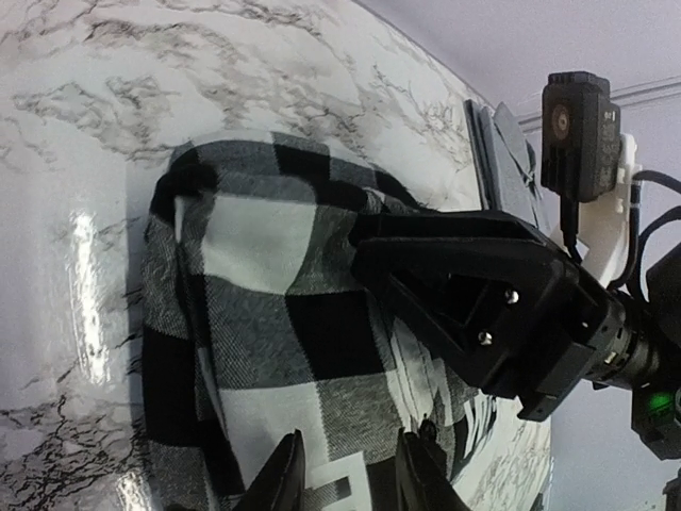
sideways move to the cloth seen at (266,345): left 3 cm
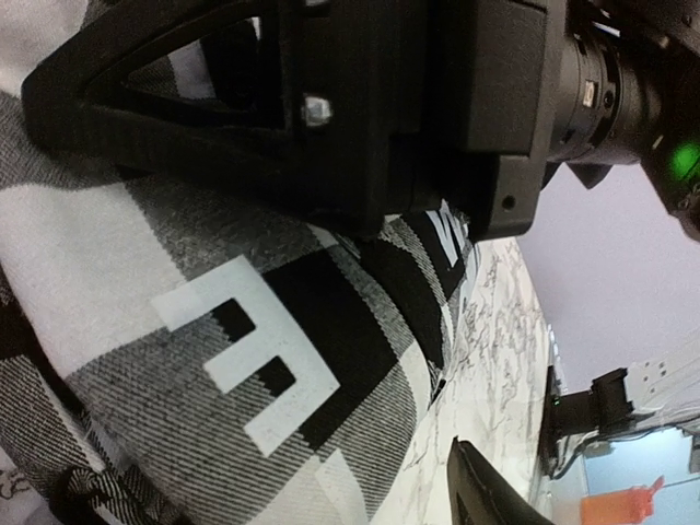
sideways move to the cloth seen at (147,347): left 4 cm
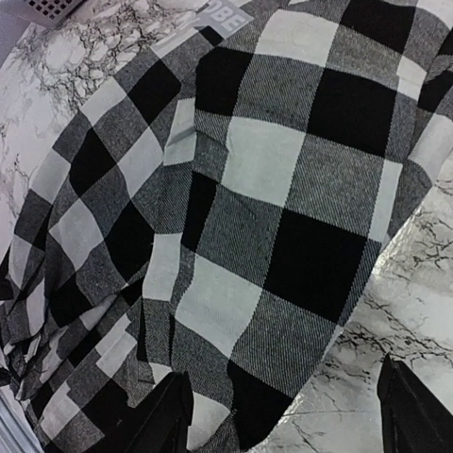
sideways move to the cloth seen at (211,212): left 3 cm
